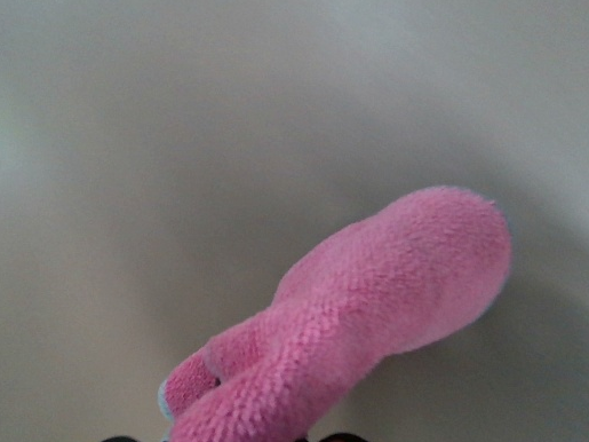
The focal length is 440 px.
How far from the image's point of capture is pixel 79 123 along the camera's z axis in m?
0.364

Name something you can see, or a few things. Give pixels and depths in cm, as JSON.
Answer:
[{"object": "cloth", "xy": [361, 304], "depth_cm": 14.9}]

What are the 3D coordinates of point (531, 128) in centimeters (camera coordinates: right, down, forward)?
(10.1, -3.9, 19.4)

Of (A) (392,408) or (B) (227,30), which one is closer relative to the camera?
(A) (392,408)

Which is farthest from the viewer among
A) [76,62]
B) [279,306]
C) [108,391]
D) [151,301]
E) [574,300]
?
[76,62]

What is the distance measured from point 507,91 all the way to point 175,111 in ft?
0.677

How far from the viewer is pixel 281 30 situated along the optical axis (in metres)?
0.263

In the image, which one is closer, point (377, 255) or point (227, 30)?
point (377, 255)

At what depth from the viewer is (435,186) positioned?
213 millimetres

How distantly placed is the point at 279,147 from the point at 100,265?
0.184 meters

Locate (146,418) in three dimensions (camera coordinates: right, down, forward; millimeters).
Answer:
(-106, 142, 306)

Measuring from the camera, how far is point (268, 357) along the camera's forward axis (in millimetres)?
121

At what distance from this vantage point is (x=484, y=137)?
7.99 inches

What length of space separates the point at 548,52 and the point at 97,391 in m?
0.362

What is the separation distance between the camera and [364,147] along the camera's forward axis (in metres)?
0.233

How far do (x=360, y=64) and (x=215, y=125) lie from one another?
0.102 m

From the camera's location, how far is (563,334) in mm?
184

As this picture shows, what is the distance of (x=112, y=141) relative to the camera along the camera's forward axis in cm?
34.0
